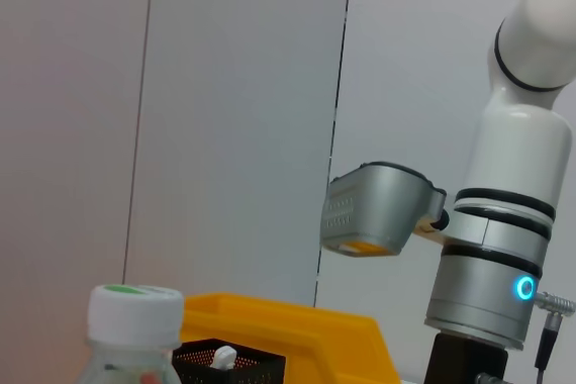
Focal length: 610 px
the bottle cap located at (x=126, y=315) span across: 2.2 cm
